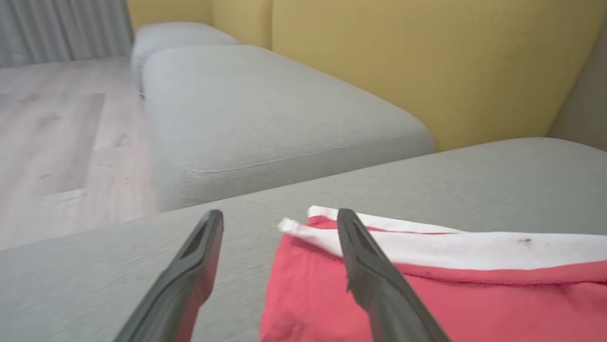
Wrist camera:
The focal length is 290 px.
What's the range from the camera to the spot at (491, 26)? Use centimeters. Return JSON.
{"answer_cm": 56.7}
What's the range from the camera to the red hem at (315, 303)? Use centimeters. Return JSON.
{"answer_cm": 17.4}
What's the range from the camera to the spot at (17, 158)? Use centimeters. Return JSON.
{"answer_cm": 105.4}
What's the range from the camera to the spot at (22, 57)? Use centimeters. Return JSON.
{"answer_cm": 246.2}
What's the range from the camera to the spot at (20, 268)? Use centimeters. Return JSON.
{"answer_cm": 20.7}
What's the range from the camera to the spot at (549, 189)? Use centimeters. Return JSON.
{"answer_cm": 35.6}
